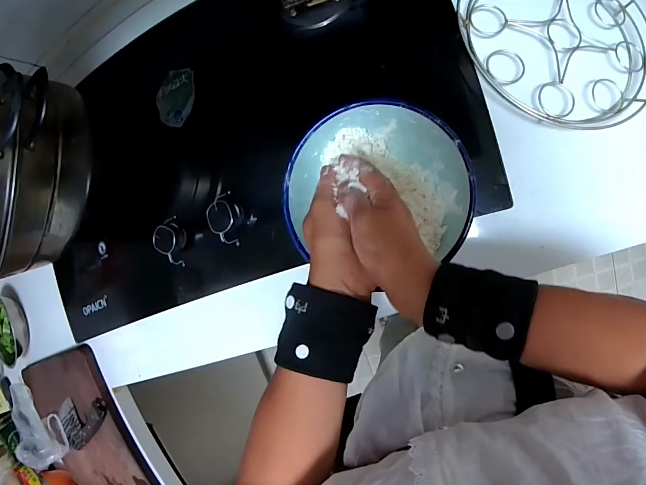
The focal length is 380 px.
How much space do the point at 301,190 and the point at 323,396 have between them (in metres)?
0.21

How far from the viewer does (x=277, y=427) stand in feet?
0.82

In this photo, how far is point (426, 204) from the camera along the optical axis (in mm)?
381

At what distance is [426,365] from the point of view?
0.28m

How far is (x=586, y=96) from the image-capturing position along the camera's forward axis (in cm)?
35.9

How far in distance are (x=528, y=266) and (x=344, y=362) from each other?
0.26m

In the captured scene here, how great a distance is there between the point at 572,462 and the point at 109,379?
69.8cm

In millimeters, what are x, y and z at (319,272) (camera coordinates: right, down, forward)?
(-2, 21, 272)

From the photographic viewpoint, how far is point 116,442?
56.8cm

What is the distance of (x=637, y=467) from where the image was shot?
103mm

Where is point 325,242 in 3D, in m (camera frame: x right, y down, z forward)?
(0.002, 0.000, 0.277)

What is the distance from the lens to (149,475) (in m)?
0.57

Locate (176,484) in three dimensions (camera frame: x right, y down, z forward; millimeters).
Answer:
(-329, 451, 611)

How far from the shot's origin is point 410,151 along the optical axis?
1.281 feet

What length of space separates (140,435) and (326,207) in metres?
0.60

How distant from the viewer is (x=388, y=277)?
0.24m
